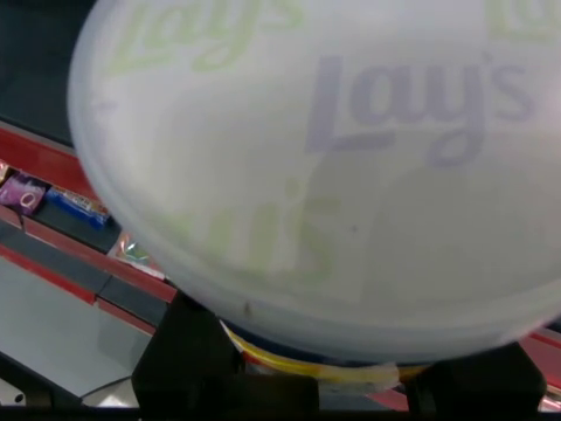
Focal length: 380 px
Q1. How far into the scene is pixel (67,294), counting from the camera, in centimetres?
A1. 124.8

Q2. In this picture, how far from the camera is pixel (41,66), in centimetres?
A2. 40.0

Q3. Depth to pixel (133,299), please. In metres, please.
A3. 1.108

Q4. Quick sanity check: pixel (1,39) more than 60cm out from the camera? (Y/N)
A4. N

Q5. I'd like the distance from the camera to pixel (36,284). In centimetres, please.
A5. 128.0

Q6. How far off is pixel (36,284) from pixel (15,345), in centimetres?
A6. 19.2

